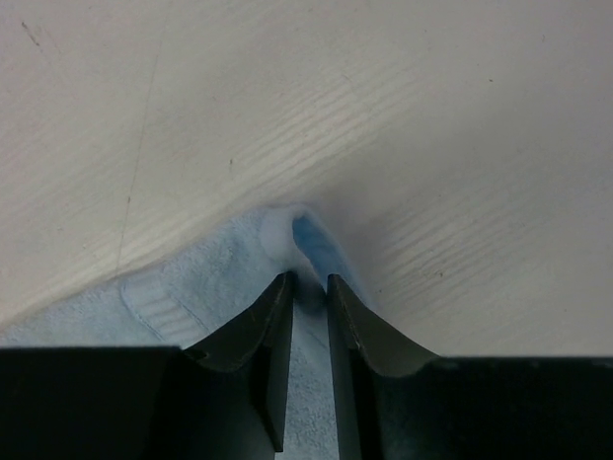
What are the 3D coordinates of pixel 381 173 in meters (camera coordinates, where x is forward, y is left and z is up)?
(0.155, -0.030, 0.023)

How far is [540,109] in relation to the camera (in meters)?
0.145

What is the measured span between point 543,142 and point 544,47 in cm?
3.4

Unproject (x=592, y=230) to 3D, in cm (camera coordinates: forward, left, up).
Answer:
(15.0, -11.3, 0.0)

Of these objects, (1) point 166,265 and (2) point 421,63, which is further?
(1) point 166,265

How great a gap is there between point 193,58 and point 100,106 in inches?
1.77

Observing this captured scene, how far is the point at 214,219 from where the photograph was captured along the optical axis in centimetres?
16.5

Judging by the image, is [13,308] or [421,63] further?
[13,308]

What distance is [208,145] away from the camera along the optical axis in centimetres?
16.0

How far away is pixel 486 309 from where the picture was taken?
15.9 centimetres

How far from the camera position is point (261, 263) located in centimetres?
16.2

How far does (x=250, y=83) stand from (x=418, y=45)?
66mm

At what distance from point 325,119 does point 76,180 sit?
0.362 feet

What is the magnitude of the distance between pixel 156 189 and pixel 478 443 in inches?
6.32

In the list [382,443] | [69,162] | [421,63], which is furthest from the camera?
[69,162]

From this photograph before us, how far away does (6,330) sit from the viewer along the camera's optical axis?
185 millimetres

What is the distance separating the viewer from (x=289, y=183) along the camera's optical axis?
0.522ft

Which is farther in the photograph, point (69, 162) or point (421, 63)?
point (69, 162)

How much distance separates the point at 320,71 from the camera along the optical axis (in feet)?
0.495

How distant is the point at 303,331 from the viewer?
0.164m

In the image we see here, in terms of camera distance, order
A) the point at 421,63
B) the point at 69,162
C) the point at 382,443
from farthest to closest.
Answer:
the point at 69,162
the point at 421,63
the point at 382,443

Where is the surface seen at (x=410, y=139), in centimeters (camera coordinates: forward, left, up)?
(15.2, -4.0, 3.5)
